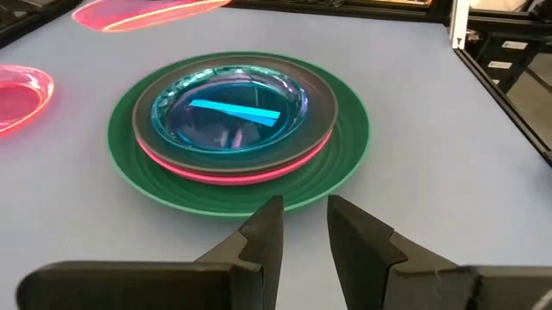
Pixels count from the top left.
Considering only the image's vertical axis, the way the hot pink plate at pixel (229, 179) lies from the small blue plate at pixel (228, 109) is down.
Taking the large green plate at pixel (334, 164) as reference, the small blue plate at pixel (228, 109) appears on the left side in the photo.
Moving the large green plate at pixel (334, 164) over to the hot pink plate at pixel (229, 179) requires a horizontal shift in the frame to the left.
